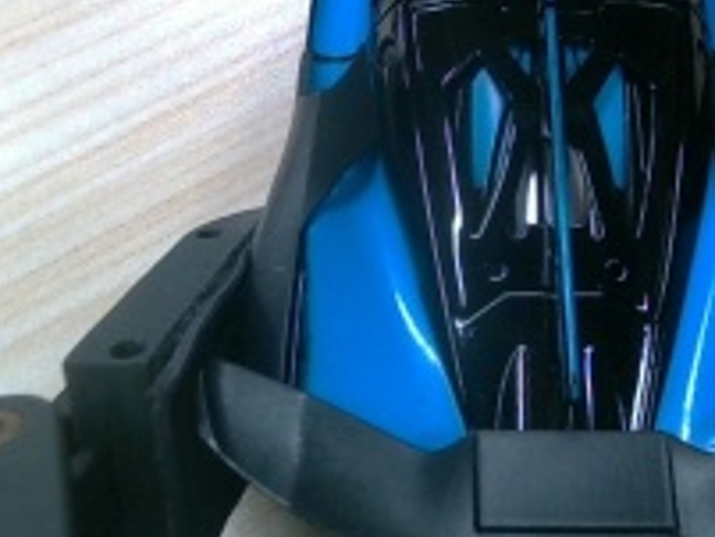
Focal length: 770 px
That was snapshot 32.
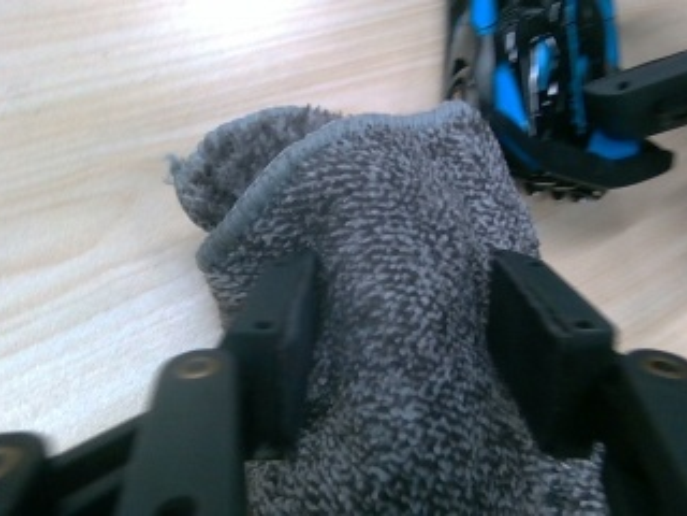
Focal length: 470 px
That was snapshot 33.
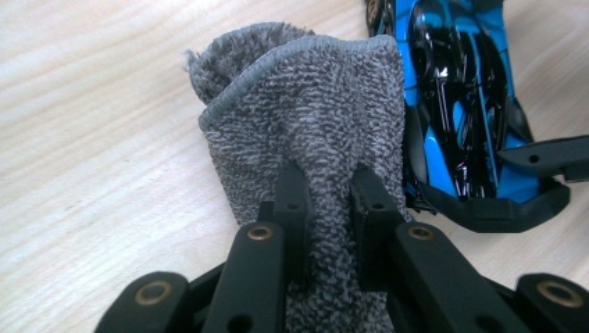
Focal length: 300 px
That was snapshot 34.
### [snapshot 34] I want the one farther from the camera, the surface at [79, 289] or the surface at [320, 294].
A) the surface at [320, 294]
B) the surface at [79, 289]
B

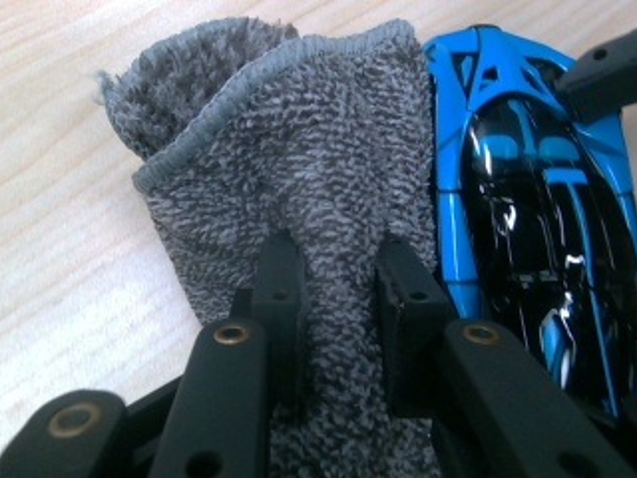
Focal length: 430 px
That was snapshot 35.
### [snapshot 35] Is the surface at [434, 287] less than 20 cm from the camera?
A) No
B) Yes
B

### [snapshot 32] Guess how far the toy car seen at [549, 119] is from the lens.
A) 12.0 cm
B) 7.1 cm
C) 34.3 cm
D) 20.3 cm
B

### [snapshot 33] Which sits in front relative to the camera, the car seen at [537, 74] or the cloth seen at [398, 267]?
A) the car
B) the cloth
B

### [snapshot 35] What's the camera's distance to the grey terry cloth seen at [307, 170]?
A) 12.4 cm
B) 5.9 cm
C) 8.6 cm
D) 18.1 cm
C

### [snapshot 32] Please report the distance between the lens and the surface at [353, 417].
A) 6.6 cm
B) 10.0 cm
A

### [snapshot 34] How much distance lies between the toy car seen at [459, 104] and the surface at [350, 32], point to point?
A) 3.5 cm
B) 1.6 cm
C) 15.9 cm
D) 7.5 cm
D

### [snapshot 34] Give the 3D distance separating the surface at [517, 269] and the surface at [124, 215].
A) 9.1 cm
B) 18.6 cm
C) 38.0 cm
B

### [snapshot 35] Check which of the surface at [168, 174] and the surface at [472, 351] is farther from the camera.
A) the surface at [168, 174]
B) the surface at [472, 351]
A

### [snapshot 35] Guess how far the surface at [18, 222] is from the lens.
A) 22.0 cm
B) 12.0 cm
B

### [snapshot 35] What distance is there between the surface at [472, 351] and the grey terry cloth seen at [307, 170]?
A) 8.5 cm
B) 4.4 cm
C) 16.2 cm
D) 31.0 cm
B

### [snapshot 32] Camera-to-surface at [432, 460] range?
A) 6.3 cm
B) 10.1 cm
A

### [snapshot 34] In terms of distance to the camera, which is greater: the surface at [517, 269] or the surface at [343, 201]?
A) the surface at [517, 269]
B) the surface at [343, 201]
A

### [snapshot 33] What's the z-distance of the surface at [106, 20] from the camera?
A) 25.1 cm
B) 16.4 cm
B

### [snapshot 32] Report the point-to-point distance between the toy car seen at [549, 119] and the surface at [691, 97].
1.6 cm.

